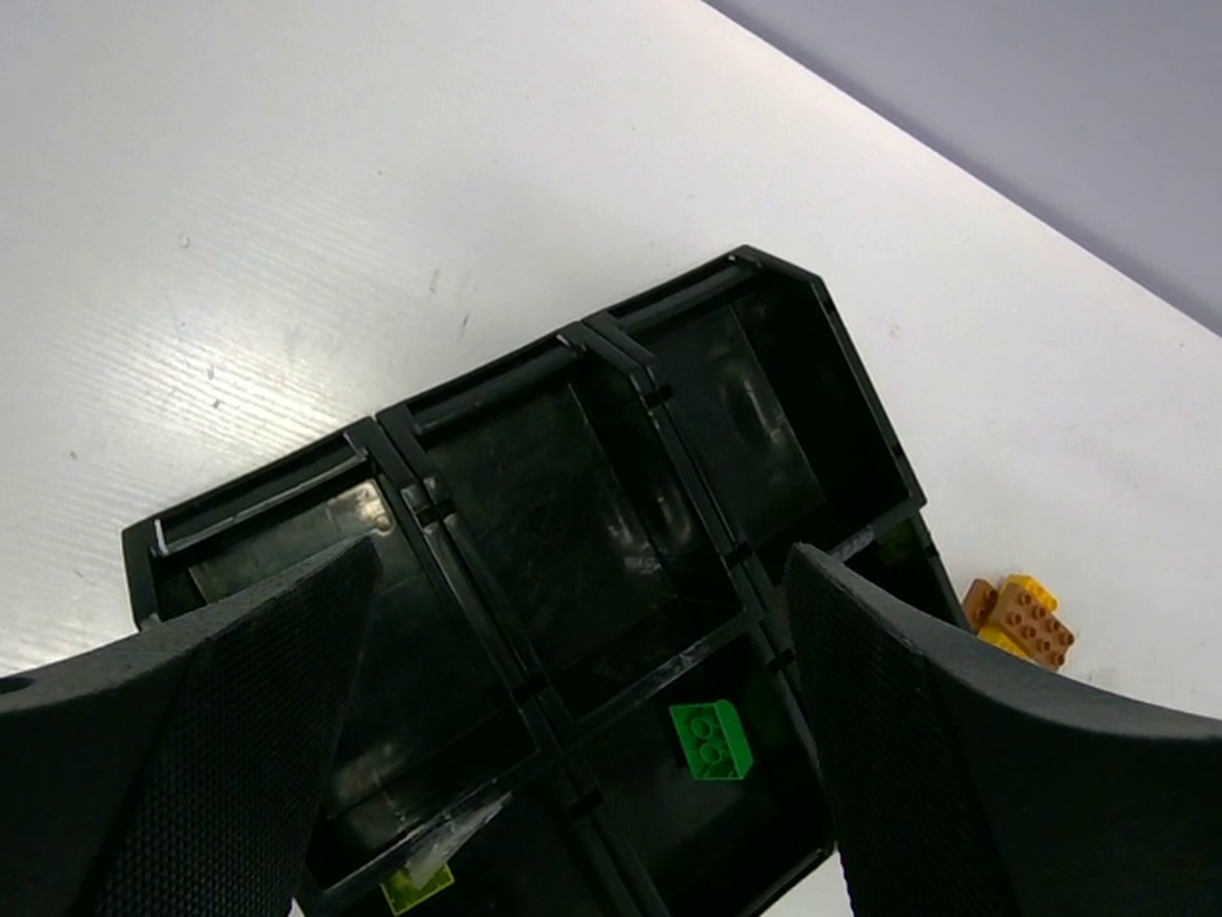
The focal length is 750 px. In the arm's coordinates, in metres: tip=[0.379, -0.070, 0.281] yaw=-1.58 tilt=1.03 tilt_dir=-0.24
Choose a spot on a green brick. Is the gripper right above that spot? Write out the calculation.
Green brick: pixel (711, 738)
Where the gripper would land: (440, 546)
Gap right in the picture ≈ 0.164 m
Gap up in the picture ≈ -0.107 m
Picture right, in the arm's axes = (cos(yaw), sin(yaw)) = (cos(-1.58), sin(-1.58)) = (-0.009, -1.000)
Picture up, in the arm's axes = (-sin(yaw), cos(yaw)) = (1.000, -0.009)
Move = gap right * picture right + gap up * picture up = 0.164 * (-0.009, -1.000) + (-0.107) * (1.000, -0.009) = (-0.108, -0.163) m
Target = tip + move = (0.379, -0.070) + (-0.108, -0.163) = (0.271, -0.233) m
Length of the move = sqrt((-0.108)^2 + (-0.163)^2) = 0.196 m
Lined up (within 0.02 m)? 0.196 >= 0.02, so no
